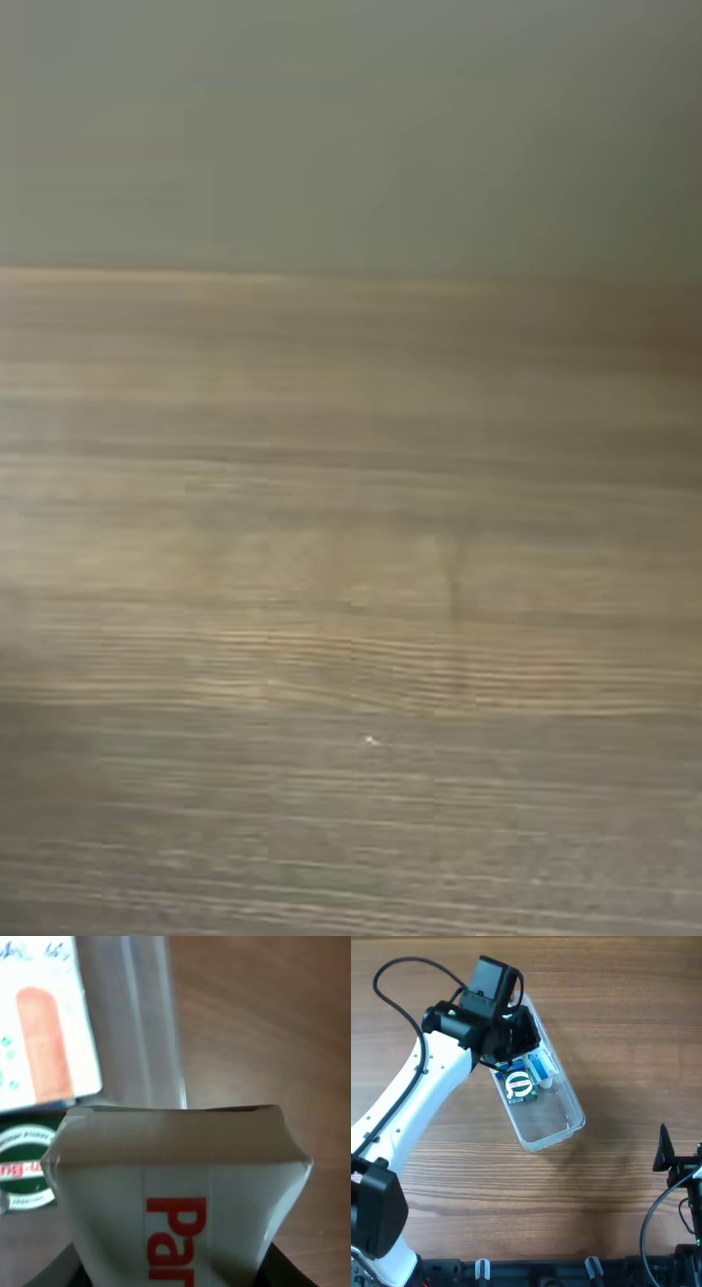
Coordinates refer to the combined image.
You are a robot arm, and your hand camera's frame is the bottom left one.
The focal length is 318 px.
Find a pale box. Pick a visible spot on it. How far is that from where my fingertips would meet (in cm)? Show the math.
Where the fingertips would meet: pixel (172, 1224), depth: about 9.5 cm
Pale box: pixel (175, 1190), depth: about 5.7 cm
Ahead = object depth - fingertip depth = 5.7 - 9.5 = -3.8 cm
Right of the fingertips: about 0.1 cm
Down from the fingertips: about -2.0 cm
Total distance = sqrt(ahead^2 + right^2 + down^2) = sqrt((-3.8)^2 + 0.1^2 + (-2.0)^2) = 4.3 cm
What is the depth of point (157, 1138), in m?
0.06
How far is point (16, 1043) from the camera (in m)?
0.14
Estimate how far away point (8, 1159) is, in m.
0.20
